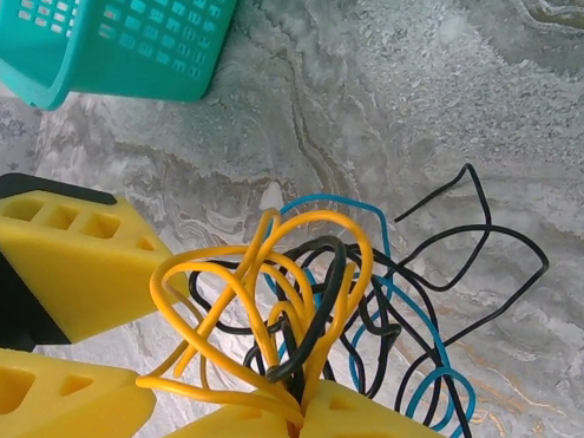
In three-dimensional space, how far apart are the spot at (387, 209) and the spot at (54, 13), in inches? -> 15.6 inches
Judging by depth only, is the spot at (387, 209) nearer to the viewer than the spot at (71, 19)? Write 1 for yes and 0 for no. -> 1
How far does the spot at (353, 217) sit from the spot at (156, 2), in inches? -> 7.0 inches
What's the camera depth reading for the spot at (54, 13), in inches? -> 17.1 inches
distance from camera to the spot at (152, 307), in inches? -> 5.8 inches
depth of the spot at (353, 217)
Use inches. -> 8.9 inches
